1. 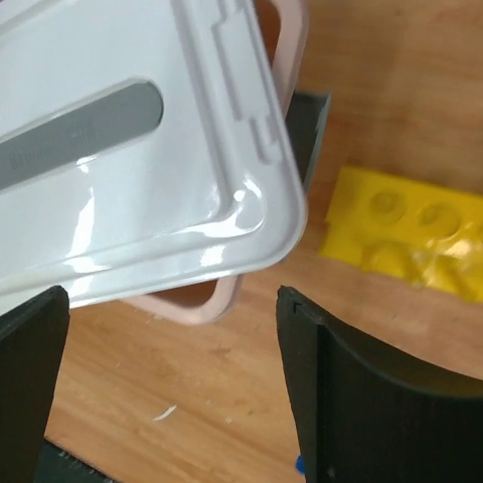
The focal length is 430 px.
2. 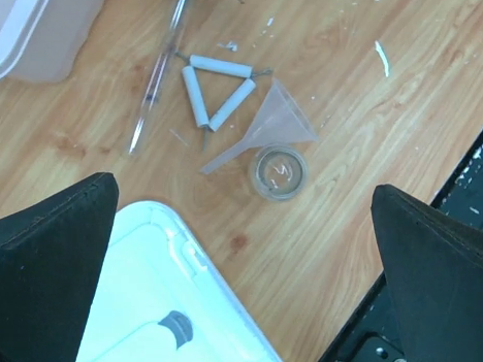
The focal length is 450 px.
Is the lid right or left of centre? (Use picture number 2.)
Left.
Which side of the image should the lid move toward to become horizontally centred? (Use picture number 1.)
Right.
